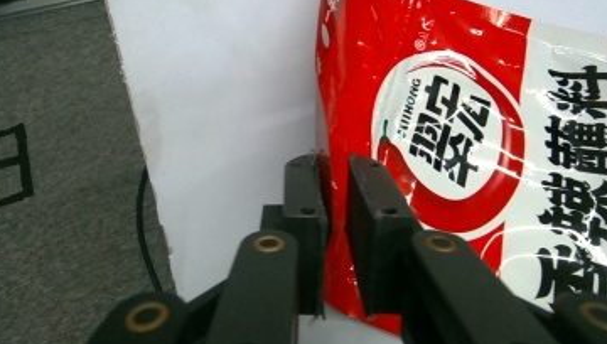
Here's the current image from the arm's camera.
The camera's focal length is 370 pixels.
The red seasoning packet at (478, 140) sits 5.8 inches from the camera.
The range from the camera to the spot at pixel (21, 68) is 36.1 inches.
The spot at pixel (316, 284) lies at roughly 3.2 inches from the camera.
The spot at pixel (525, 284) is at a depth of 4.8 inches.
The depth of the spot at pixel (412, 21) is 6.6 inches.
